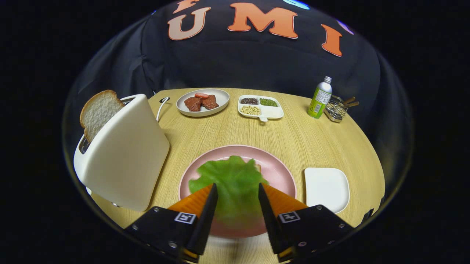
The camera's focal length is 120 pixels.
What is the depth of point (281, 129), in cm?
34.9
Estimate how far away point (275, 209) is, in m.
0.079
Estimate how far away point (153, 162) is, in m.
0.180
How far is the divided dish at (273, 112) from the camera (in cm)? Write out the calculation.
Physical span ≈ 16.4 cm
Edge pixels: (237, 106), (283, 110)
Apparent span = √((283 - 237)² + (110 - 106)²) = 46 px
Depth = focal length × physical span / apparent span = 120 × 16.4 / 46 = 42.8 cm
